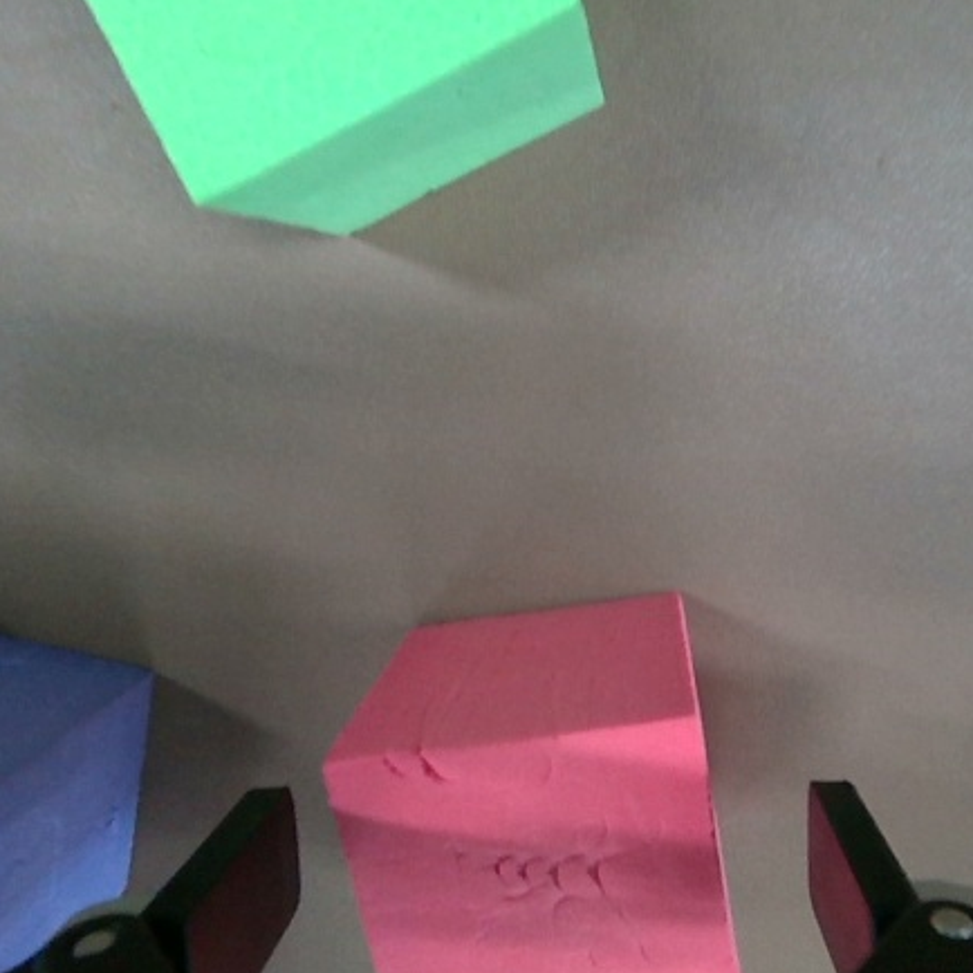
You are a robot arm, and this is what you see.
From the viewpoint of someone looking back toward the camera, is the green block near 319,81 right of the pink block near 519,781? yes
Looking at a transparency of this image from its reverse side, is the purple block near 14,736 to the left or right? right
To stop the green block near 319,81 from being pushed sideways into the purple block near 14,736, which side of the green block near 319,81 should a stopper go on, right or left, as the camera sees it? left
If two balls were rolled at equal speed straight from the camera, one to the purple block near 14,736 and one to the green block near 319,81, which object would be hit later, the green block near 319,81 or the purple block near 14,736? the purple block
